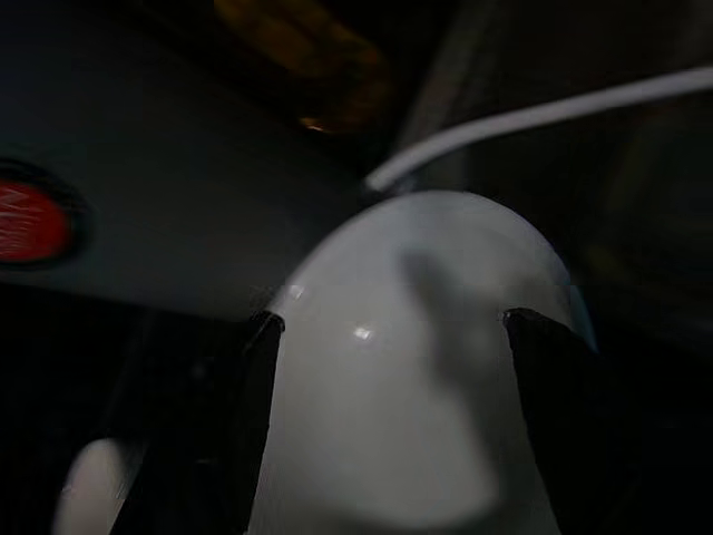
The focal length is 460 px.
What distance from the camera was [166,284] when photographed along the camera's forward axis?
0.647 ft

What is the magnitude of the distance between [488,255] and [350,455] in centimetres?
9.2

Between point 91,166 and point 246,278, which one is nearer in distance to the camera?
point 91,166

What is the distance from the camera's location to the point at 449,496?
163mm

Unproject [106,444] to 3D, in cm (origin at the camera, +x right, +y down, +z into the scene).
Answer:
(-16.6, 12.2, 29.6)

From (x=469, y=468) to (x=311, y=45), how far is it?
0.813ft

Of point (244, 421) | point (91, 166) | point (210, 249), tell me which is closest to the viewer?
point (244, 421)

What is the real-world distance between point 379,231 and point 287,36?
161 millimetres

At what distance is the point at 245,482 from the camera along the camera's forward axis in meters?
0.079

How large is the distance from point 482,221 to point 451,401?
2.68 inches

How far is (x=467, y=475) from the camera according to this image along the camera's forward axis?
16.4cm

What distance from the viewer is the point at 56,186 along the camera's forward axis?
15.2 cm

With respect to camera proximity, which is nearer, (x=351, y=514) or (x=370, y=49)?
(x=351, y=514)

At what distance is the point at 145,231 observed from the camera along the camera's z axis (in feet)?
0.583

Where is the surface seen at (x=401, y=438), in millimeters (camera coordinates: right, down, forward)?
(15, 68, 171)

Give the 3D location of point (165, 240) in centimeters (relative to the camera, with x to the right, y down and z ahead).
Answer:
(-7.9, -0.7, 18.5)

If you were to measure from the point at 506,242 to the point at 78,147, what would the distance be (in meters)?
0.155

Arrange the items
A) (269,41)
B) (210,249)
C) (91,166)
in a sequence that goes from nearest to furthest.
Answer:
(91,166) < (210,249) < (269,41)

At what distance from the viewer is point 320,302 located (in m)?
0.179

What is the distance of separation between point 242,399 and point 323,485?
109 millimetres

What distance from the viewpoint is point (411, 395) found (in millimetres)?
173

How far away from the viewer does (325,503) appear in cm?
16.5

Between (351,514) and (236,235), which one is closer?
(351,514)
